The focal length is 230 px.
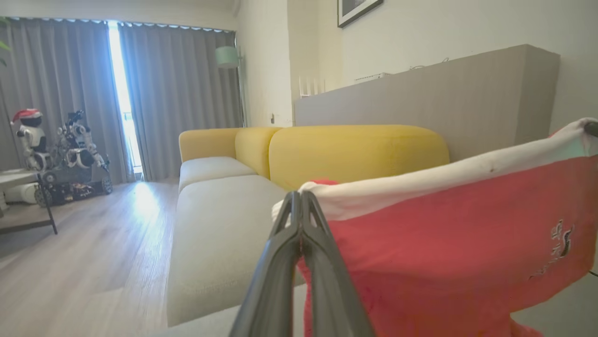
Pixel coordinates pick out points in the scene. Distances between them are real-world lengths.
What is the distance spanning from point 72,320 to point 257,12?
2.930 m

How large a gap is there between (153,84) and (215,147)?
146.1 centimetres

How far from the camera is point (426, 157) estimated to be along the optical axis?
70.8 cm

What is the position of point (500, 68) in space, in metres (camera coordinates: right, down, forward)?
(0.589, -0.323, 0.642)

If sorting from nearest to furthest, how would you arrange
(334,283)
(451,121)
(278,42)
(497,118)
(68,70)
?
(334,283) → (497,118) → (451,121) → (278,42) → (68,70)

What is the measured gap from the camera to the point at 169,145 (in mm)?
3362

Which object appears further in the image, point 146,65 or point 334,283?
point 146,65

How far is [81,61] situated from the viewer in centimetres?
275.6

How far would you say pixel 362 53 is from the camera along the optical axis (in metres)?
1.549

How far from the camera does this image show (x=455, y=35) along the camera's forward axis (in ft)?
3.329

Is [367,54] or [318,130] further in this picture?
[367,54]

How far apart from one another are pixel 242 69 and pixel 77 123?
2179 millimetres

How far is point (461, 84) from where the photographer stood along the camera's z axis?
74.0cm

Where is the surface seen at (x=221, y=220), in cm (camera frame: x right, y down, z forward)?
(-29.0, 15.7, 84.9)

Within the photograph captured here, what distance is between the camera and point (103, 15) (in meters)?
2.747

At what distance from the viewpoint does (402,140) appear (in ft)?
2.268

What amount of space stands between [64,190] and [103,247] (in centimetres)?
164.5

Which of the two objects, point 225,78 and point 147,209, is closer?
point 147,209

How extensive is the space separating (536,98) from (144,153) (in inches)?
154.10

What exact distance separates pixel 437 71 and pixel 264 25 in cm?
209.3

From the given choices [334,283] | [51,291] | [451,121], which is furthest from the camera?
[51,291]

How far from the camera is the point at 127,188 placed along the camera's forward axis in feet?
9.493

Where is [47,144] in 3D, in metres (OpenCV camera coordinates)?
(-3.109, -0.422, 2.645)
